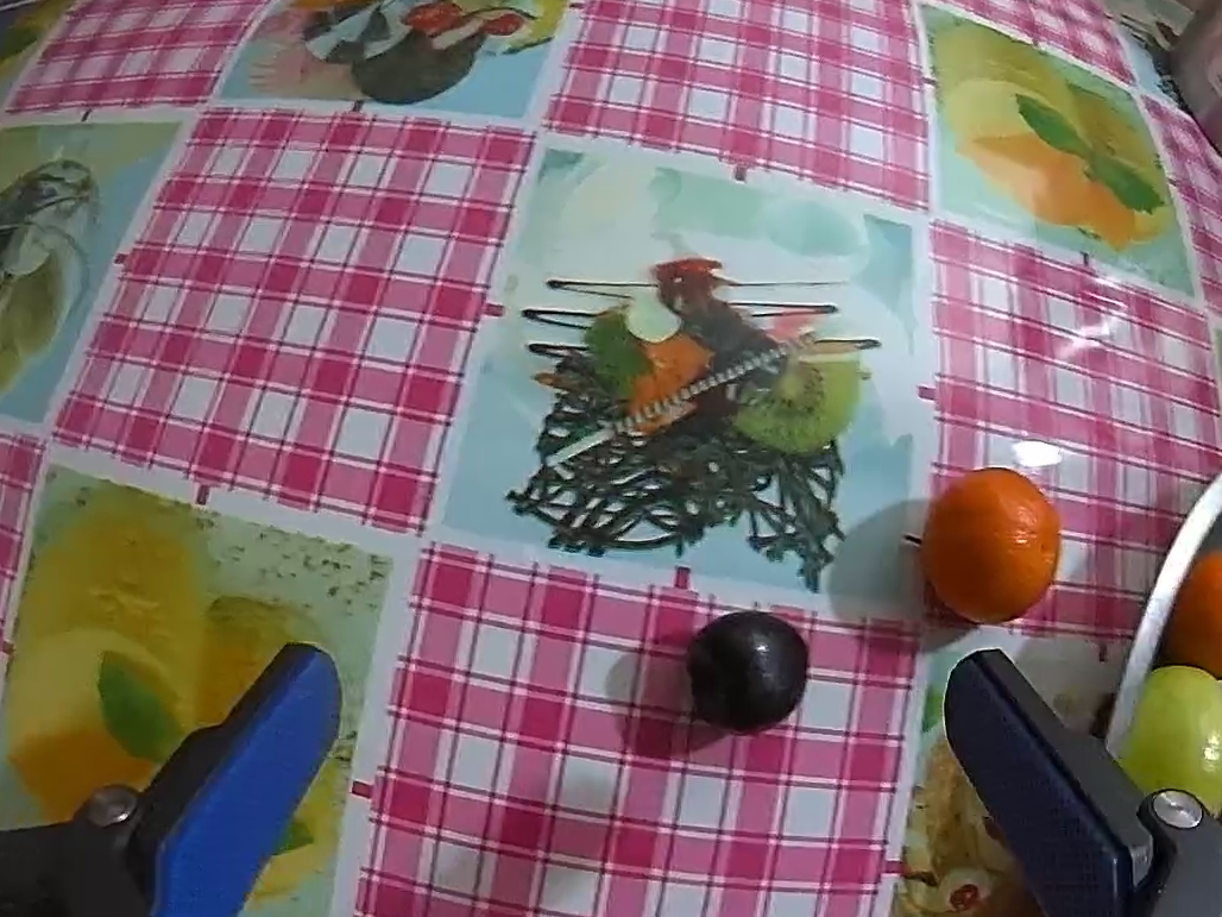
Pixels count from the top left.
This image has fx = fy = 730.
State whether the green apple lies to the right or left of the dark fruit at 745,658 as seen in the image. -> right
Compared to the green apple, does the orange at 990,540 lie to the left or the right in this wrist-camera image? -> left
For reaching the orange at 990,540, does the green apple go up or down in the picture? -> up
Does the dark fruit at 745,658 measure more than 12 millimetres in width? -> Yes
